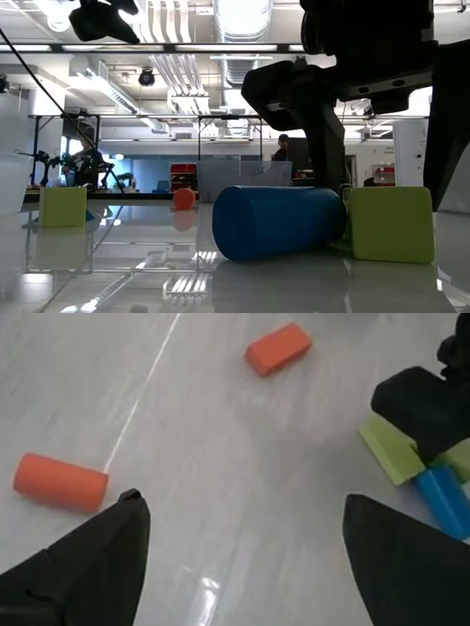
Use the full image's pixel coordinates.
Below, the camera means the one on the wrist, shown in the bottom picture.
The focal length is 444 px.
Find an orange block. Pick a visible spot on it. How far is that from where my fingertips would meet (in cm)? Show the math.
Where the fingertips would meet: at (249, 512), depth: about 11.0 cm
Orange block: at (276, 348), depth: about 40.8 cm
Ahead = object depth - fingertip depth = 40.8 - 11.0 = 29.8 cm
Right of the fingertips: about 5.2 cm
Down from the fingertips: about -9.9 cm
Straight-line distance = sqrt(ahead^2 + right^2 + down^2) = sqrt(29.8^2 + 5.2^2 + (-9.9)^2) = 31.8 cm
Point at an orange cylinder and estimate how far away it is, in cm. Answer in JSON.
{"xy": [58, 481], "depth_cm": 30.6}
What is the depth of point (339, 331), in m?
0.45
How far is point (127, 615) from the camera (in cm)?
8.7
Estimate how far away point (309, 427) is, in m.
0.40
